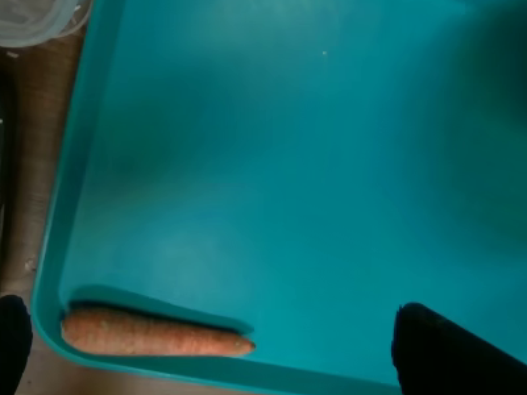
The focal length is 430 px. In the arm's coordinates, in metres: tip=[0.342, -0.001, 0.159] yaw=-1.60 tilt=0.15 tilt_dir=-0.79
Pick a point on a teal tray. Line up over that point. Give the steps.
Teal tray: at (348, 142)
Going straight down, the gripper lands at: (183, 130)
Offset right in the image ≈ 0.101 m
Offset up in the image ≈ -0.010 m
Image right, in the arm's axes = (cos(yaw), sin(yaw)) = (cos(-1.60), sin(-1.60)) = (-0.029, -1.000)
Image up, in the arm's axes = (-sin(yaw), cos(yaw)) = (1.000, -0.029)
Move = offset right × image right + offset up × image up = 0.101 × (-0.029, -1.000) + (-0.010) × (1.000, -0.029) = (-0.013, -0.101) m
New position = tip + move = (0.342, -0.001) + (-0.013, -0.101) = (0.329, -0.102) m
Length of the move = √((-0.013)² + (-0.101)²) = 0.102 m
Lined up before the move (within 0.02 m)? 0.102 ≥ 0.02, so no
